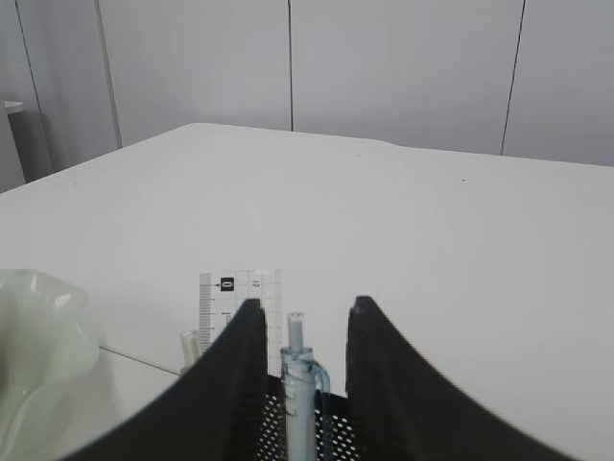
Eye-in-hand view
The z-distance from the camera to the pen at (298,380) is 12 cm.
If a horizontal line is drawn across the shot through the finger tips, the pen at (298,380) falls below it.
